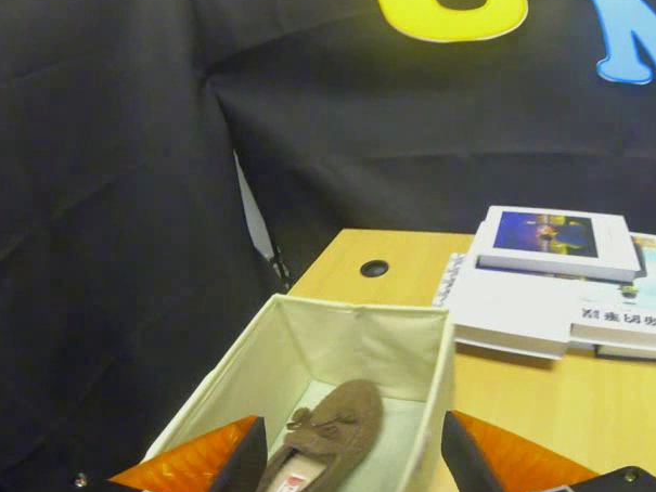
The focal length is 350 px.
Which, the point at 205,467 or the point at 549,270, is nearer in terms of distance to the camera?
the point at 205,467

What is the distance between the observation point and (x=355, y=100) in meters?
0.71

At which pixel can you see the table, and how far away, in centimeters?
(605, 411), 26.5 centimeters

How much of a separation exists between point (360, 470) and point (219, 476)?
0.962ft

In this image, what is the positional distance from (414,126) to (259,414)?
649 mm

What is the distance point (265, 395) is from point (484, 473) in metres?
0.30

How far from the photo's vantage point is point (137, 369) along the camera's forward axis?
28.97 inches

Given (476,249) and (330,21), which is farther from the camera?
(330,21)

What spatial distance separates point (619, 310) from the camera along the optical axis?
31.6cm

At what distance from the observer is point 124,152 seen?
26.29 inches

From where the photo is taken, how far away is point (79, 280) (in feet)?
2.02

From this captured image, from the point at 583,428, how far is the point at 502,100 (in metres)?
0.63

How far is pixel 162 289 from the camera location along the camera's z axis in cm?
80.2

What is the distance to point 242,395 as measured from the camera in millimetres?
304

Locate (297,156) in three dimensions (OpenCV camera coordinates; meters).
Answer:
(-0.077, -0.254, 0.854)

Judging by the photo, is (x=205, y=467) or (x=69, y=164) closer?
(x=205, y=467)

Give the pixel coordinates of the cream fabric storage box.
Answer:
(423,388)

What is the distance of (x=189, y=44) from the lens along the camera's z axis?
0.72m

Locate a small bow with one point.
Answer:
(304, 419)

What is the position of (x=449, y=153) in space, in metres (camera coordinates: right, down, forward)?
(0.242, -0.223, 0.676)
